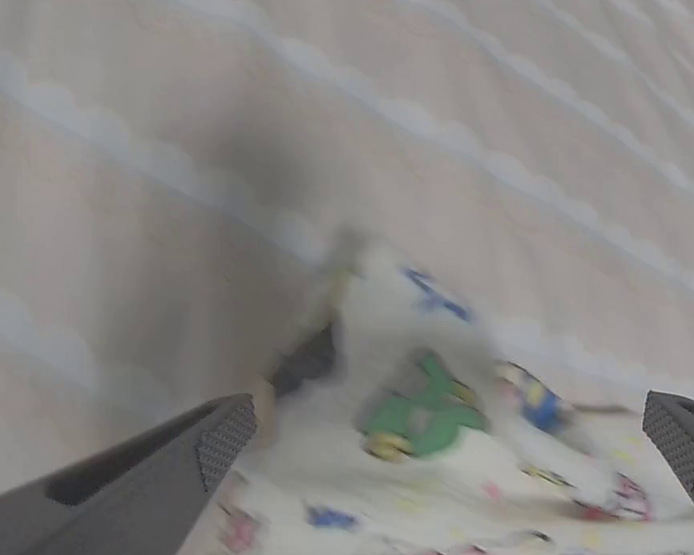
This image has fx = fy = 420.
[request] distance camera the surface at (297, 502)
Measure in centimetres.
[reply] 14.8 centimetres from the camera.
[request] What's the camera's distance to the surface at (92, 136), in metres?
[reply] It's about 0.151 metres away.
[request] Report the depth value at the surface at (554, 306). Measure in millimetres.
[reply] Depth: 191 millimetres.
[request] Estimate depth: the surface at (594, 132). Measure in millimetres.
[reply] 219 millimetres or so.
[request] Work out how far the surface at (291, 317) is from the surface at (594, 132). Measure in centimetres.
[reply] The distance is about 21.1 centimetres.
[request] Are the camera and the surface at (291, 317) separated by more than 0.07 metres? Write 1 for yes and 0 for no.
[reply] 1
